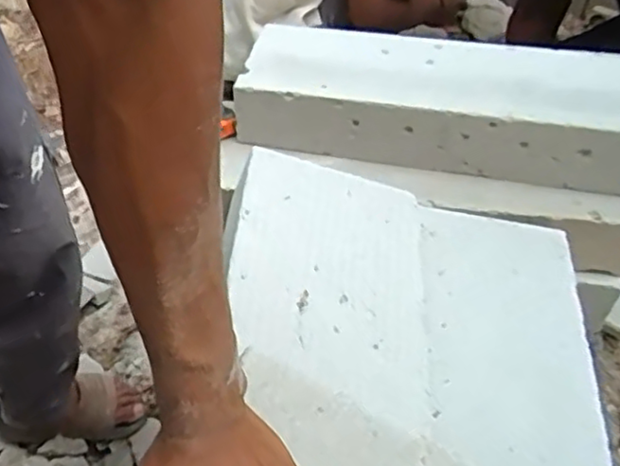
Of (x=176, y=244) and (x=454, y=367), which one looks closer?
(x=176, y=244)

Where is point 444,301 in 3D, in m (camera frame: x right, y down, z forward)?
(0.141, 0.075, 0.753)

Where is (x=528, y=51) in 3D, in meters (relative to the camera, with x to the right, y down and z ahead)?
(0.291, -0.249, 0.950)

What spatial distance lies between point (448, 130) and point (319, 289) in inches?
12.27

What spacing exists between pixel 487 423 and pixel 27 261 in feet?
1.57

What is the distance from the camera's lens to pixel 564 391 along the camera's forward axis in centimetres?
70.3

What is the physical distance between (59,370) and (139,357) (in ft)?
1.06

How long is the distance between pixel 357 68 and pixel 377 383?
459mm

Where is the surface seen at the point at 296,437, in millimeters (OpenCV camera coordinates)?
(-12, 135, 442)

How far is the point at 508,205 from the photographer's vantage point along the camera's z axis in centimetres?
88.6

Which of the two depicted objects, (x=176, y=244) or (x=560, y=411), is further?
(x=560, y=411)

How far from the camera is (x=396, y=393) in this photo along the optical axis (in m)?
0.61

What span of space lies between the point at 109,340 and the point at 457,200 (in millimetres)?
700

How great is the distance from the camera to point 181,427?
37.3 cm

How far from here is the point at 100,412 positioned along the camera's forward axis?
105.3 cm

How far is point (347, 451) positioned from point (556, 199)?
1.807 ft

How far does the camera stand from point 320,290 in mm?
653

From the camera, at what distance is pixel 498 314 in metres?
0.75

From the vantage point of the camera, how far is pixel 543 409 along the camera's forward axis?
687 millimetres

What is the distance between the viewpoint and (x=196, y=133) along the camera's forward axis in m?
0.29
